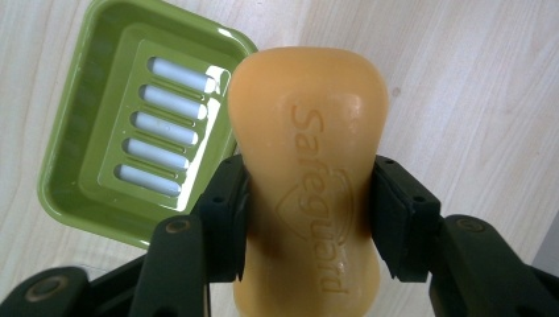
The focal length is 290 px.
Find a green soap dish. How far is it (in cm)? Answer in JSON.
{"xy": [143, 141], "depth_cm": 17.6}
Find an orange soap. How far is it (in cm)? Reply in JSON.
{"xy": [309, 97], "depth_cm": 7.4}
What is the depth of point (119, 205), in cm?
17.3
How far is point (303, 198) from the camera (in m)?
0.08
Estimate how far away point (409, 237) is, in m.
0.07
